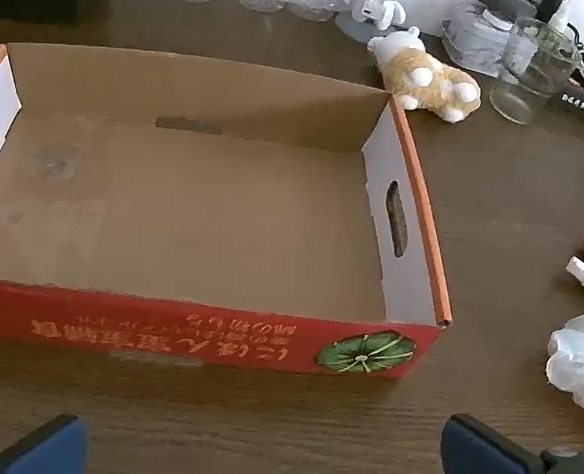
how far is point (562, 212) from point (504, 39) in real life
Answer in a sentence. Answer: That's roughly 24.5 cm.
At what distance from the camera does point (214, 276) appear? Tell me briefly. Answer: 38.8 cm.
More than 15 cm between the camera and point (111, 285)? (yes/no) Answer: yes
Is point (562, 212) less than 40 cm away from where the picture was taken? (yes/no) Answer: no
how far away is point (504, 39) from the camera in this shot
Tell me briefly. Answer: 64.1 cm.
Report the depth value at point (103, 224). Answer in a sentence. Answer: I'd say 39.4 cm.
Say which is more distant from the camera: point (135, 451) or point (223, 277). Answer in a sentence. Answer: Point (223, 277) lies farther out.
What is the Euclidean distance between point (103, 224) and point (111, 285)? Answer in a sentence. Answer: That's roughly 5.4 cm.
